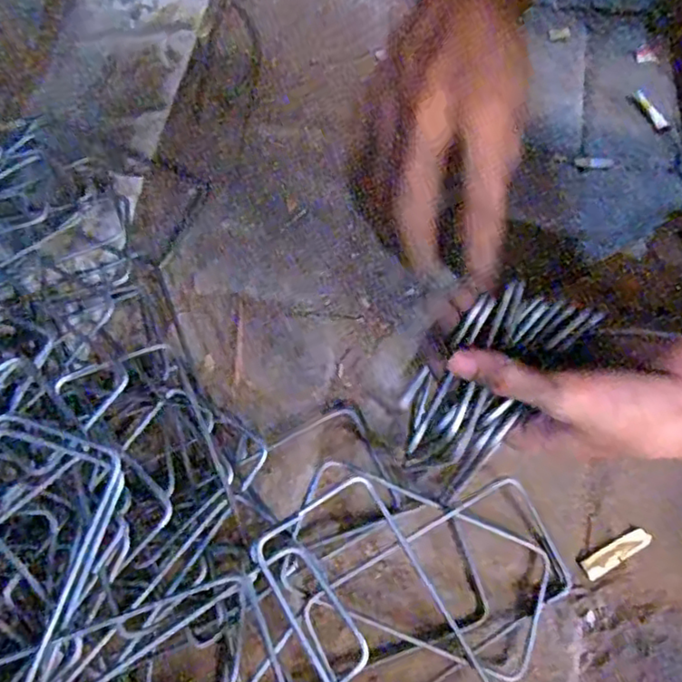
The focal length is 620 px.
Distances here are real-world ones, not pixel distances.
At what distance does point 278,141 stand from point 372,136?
98mm

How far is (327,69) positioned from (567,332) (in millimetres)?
469

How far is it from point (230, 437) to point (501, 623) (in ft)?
0.843

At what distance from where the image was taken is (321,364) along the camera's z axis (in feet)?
1.820

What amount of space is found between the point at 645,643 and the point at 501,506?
0.148 meters

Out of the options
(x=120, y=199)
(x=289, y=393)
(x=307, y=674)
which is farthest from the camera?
(x=120, y=199)

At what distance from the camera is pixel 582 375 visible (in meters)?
0.285

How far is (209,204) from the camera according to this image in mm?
615

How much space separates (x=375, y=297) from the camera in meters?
0.575

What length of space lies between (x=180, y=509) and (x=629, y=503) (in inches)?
14.35

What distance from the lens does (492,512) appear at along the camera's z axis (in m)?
0.512

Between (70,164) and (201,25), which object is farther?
(201,25)

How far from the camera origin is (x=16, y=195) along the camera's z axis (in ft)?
1.942

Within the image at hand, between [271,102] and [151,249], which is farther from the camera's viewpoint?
[271,102]

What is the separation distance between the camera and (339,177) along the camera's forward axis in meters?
0.617

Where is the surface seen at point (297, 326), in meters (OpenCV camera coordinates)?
(-0.040, -0.013, 0.575)

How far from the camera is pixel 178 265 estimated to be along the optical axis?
0.594m

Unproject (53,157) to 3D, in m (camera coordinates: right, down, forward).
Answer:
(-0.285, -0.182, 0.615)

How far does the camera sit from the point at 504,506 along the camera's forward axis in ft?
1.682

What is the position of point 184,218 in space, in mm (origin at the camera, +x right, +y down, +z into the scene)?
(-154, -121, 611)

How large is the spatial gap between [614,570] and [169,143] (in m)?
0.576

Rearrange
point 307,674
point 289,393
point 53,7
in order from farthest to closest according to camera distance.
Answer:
1. point 53,7
2. point 289,393
3. point 307,674

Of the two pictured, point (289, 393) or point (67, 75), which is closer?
point (289, 393)
